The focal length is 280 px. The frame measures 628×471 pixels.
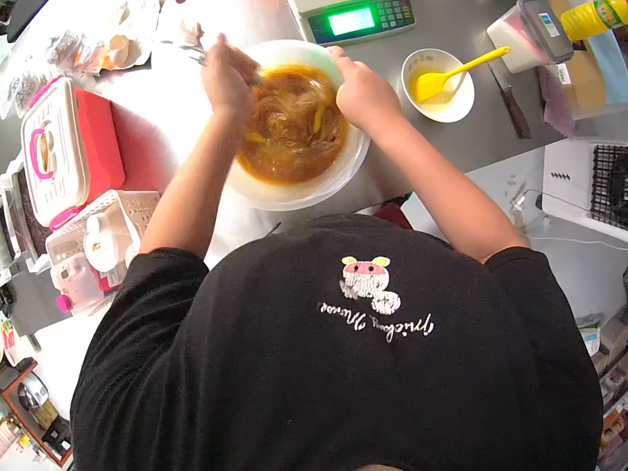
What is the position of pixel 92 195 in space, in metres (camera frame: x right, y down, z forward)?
(-0.407, -0.076, 0.400)

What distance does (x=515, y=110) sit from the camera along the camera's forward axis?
1.386 feet

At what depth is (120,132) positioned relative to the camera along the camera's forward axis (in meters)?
0.453

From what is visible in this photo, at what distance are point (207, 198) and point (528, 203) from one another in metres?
1.701

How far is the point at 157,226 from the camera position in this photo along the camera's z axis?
0.289m

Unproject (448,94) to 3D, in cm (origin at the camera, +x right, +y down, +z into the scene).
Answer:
(23.5, -24.6, 41.1)

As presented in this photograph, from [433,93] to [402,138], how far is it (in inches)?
7.61

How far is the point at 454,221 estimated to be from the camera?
281 mm

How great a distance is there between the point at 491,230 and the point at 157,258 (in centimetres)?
35.2

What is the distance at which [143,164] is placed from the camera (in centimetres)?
48.2

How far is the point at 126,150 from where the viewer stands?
465 mm

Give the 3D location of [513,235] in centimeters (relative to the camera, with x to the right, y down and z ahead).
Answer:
(21.4, -0.1, 24.9)

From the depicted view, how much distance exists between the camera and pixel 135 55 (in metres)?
0.411

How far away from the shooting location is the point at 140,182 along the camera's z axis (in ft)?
1.592

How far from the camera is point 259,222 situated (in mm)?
489
